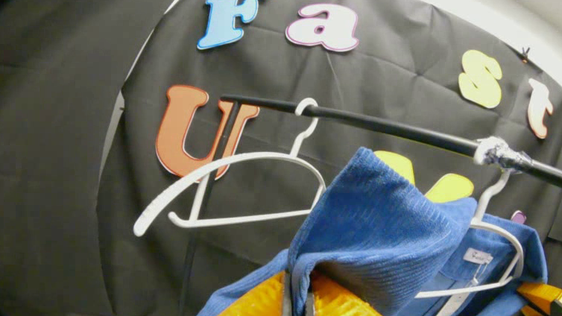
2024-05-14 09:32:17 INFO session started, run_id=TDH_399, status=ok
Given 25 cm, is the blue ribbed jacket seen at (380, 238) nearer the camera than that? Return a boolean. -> true
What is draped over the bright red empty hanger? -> Nothing; the empty hanger is white, not red.
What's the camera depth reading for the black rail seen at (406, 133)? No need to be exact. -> 20 cm
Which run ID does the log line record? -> TDH_399
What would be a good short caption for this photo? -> Gripper handling a garment at a clothes rail
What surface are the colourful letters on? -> A dark cloth backdrop
